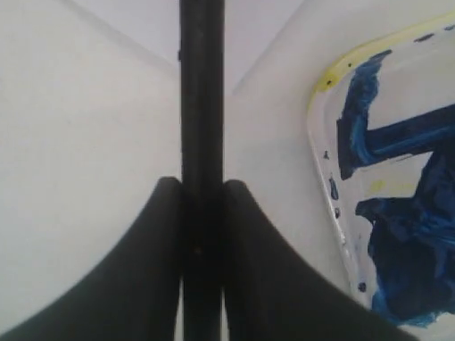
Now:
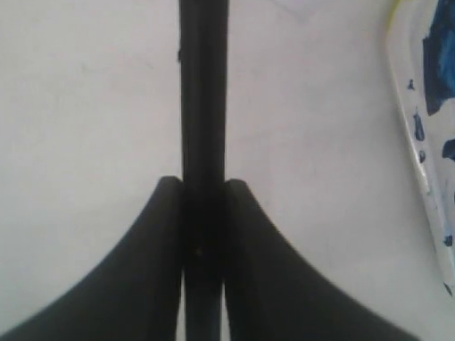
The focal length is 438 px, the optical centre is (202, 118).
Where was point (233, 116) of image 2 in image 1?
hidden
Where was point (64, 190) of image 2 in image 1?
[38, 223]
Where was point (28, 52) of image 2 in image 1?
[22, 108]
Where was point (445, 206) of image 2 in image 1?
[358, 257]
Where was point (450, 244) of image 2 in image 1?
[363, 290]
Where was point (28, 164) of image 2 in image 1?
[10, 199]
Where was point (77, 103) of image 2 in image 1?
[56, 151]
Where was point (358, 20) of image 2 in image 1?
[285, 102]
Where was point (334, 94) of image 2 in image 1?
[267, 157]
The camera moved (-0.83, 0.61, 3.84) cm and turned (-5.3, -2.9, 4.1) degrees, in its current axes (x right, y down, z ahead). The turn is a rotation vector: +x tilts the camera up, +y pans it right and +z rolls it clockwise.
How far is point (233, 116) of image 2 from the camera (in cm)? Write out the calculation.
In image 1: hidden, so can't triangulate
Depth ~ 16.9 cm
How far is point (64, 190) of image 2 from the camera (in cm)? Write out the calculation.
In image 1: (38, 223)
Lens distortion: small
Without the rotation = (38, 223) rotated by (5.3, 2.9, -4.1) degrees = (72, 190)
Disparity in x = 72 - 64 = 8 px, too small to triangulate
Depth ~ 17.8 cm
